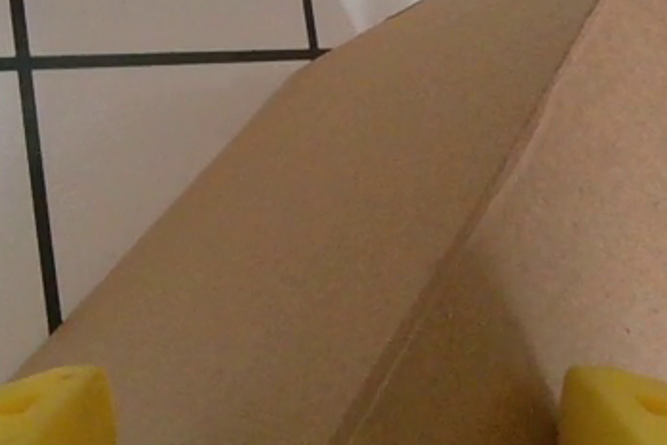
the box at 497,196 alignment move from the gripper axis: Right: 2 centimeters and up: 2 centimeters.
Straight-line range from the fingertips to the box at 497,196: 3 centimeters.
